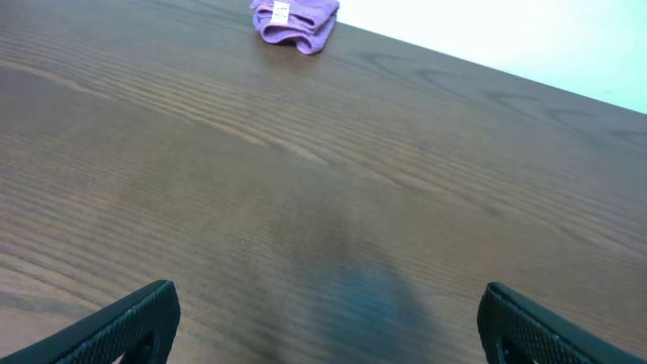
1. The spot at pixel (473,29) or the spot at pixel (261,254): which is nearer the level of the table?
the spot at pixel (261,254)
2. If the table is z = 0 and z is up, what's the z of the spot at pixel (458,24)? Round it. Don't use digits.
four centimetres
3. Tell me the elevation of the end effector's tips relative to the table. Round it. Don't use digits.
thirteen centimetres
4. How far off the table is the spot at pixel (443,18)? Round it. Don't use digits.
four centimetres
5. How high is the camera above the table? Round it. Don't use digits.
twenty-two centimetres
